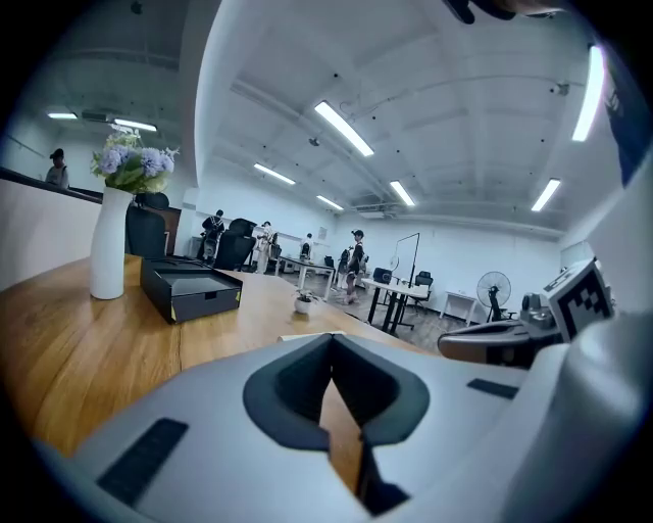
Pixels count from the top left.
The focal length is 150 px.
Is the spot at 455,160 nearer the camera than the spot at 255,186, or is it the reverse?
spot at 455,160
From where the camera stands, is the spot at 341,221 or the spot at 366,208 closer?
spot at 366,208
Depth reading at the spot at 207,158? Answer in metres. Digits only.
3.00
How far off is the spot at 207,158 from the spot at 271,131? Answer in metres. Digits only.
1.94
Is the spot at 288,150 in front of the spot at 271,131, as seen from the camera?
no
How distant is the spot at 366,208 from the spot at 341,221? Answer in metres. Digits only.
1.31
